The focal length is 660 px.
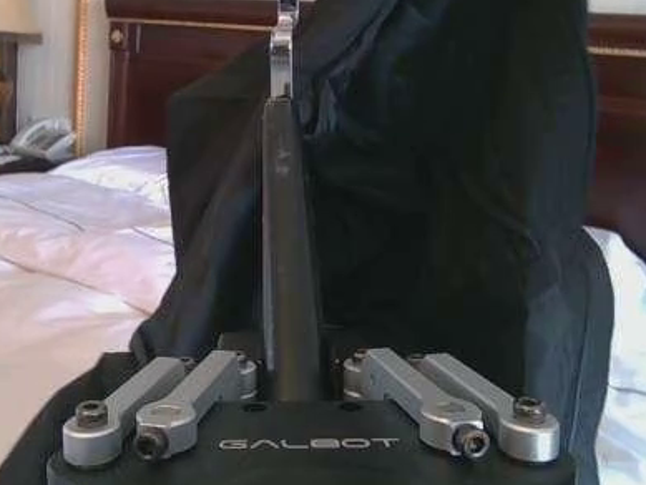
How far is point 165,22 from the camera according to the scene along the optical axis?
216.2cm

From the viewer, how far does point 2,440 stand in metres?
0.684

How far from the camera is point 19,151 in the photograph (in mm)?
2237

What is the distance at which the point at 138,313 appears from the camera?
3.476 feet

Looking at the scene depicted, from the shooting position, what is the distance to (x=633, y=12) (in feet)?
5.420

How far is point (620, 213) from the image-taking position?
5.581ft

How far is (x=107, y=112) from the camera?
7.950 feet

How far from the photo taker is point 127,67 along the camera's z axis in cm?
228.1

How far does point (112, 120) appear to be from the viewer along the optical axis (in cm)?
234.5
